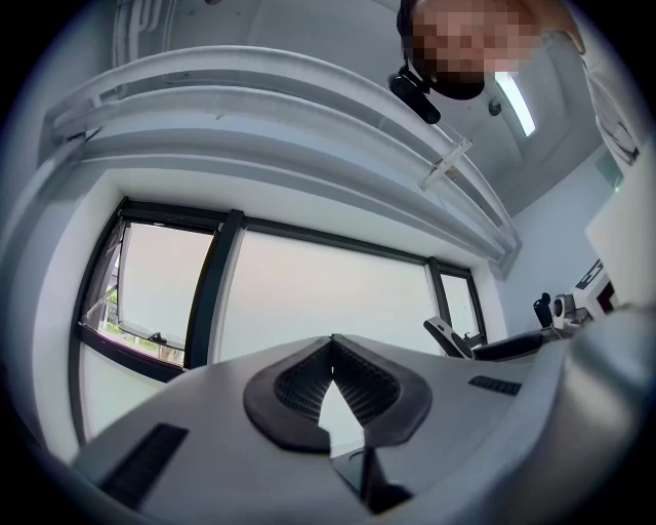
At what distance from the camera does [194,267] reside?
657 millimetres

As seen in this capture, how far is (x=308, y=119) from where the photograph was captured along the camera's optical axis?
55.8 cm

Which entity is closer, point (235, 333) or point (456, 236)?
point (235, 333)

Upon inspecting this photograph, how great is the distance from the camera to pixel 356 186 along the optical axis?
921 millimetres

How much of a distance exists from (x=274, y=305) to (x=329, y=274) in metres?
0.384

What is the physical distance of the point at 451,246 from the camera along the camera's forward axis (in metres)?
1.146

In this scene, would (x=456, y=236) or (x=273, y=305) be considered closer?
(x=273, y=305)

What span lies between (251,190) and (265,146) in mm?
280

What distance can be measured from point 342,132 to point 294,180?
34.1 cm

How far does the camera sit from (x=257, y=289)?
0.769 metres

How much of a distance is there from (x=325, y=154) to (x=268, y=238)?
601mm

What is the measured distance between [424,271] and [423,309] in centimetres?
39.6

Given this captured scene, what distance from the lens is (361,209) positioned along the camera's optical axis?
2.705 feet

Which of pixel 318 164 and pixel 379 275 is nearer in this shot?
pixel 318 164

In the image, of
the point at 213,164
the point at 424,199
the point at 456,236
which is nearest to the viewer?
the point at 213,164

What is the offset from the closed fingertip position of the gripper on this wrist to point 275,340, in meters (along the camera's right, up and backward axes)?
(-0.275, -0.340, -0.581)

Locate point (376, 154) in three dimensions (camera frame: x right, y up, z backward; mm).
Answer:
(254, 576, -717)

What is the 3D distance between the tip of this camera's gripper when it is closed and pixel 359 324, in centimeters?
86.7

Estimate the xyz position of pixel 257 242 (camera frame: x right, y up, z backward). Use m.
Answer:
(-0.432, 0.114, -0.882)

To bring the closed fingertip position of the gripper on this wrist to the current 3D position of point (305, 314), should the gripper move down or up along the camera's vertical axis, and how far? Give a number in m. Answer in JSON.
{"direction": "down", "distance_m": 0.234}

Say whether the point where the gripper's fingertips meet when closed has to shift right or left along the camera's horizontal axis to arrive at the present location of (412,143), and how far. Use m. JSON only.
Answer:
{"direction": "right", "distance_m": 0.438}

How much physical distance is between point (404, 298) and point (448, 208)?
83.7cm

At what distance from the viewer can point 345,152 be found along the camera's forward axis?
72.2cm

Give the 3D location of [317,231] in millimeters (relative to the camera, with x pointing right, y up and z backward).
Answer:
(-81, 199, -1009)

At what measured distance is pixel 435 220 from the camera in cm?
118.6

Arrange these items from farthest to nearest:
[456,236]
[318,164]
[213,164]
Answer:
1. [456,236]
2. [318,164]
3. [213,164]

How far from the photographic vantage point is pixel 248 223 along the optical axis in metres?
0.862
